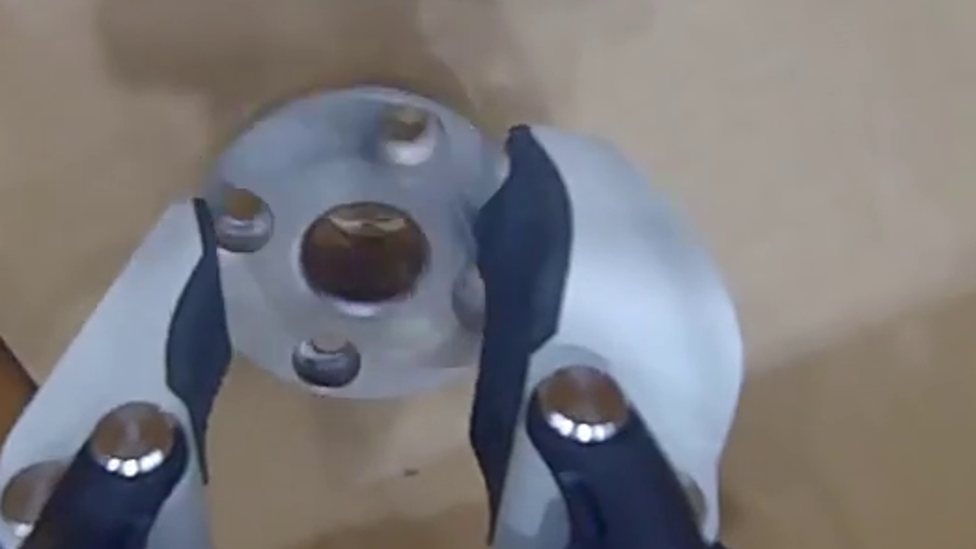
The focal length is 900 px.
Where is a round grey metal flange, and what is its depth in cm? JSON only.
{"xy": [331, 286], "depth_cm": 12.9}
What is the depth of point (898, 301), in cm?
15.9
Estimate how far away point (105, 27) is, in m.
0.151
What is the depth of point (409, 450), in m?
0.180
